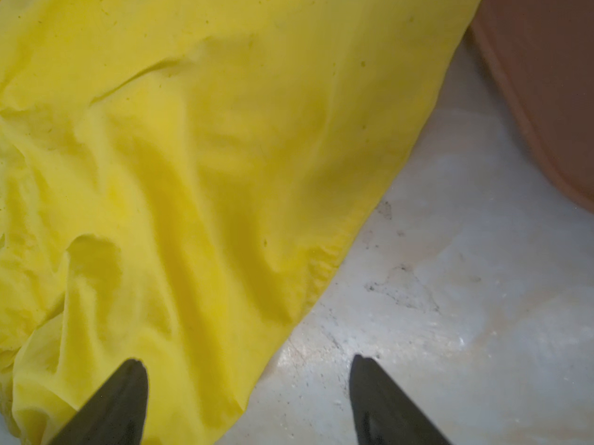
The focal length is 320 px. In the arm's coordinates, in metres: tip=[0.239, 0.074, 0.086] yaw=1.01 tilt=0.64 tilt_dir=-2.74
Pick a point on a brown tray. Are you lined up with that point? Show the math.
Brown tray: at (590, 26)
Going straight down, the gripper lands at: (328, 272)
Gap right in the image ≈ 0.082 m
Gap up in the image ≈ 0.094 m
Image right, in the arm's axes = (cos(yaw), sin(yaw)) = (cos(1.01), sin(1.01)) = (0.532, 0.847)
Image up, in the arm's axes = (-sin(yaw), cos(yaw)) = (-0.847, 0.532)
Move = gap right × image right + gap up × image up = 0.082 × (0.532, 0.847) + 0.094 × (-0.847, 0.532) = (-0.036, 0.119) m
Goal = tip + move = (0.239, 0.074) + (-0.036, 0.119) = (0.203, 0.193) m
Distance to move = √((-0.036)² + 0.119²) = 0.124 m
Lined up (within 0.02 m)? 0.124 ≥ 0.02, so no
